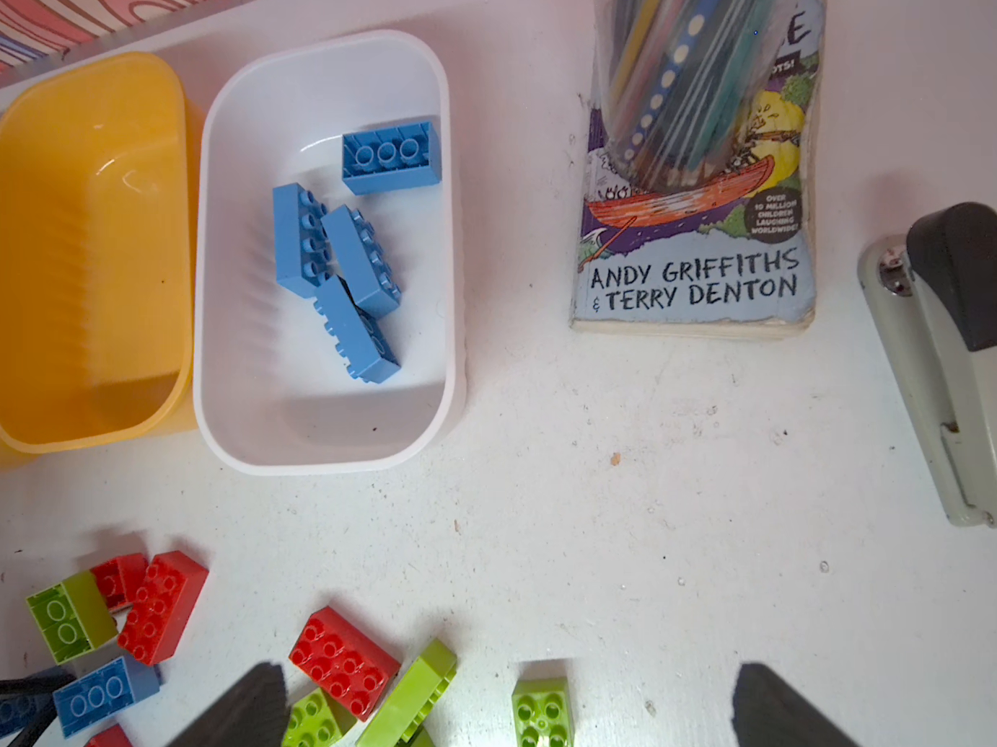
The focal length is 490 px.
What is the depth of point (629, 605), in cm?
29.2
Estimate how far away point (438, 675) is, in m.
0.280
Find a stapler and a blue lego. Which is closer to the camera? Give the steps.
Stapler: pixel (942, 282), depth ≈ 23.0 cm
Blue lego: pixel (394, 156), depth ≈ 32.5 cm
Comparison: 23.0 < 32.5
Closer to the camera: stapler
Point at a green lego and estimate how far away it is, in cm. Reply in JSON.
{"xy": [427, 678], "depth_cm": 28.0}
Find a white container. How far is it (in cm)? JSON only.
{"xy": [288, 417], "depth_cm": 34.4}
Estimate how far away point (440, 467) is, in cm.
32.3
